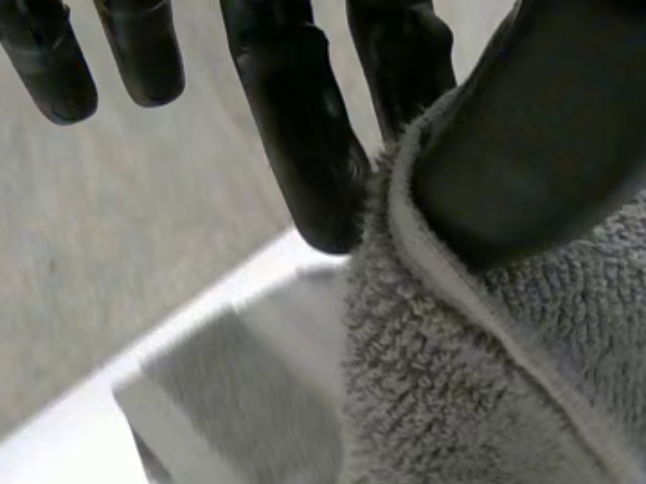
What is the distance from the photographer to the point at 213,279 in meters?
0.706

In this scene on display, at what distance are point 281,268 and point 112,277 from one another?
0.159 m

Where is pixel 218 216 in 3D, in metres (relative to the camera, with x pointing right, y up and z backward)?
(-0.102, 0.024, -0.710)

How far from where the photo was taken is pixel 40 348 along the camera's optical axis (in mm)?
645

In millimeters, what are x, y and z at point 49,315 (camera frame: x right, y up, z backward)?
(-246, -68, -648)

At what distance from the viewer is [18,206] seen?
63.6 centimetres

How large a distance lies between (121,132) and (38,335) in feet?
0.654

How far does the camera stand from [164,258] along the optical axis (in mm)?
689

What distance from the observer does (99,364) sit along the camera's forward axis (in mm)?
664

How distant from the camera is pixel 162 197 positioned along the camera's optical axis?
68.7cm

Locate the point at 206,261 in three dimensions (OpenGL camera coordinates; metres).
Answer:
(-0.114, -0.021, -0.706)

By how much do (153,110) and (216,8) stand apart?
0.387ft

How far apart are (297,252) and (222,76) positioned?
0.621ft

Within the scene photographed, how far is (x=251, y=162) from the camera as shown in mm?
723

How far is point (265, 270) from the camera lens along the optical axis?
668mm

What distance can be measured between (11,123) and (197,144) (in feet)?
0.530

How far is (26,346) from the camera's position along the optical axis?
64.0 cm
